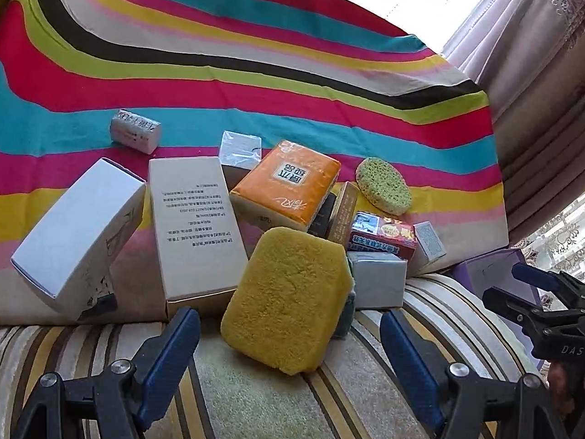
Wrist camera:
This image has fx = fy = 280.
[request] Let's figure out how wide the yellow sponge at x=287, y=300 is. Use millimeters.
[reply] The span of the yellow sponge at x=287, y=300 from edge to edge is 50 millimeters.
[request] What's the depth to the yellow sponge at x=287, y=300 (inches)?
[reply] The yellow sponge at x=287, y=300 appears at a camera distance of 4.9 inches.
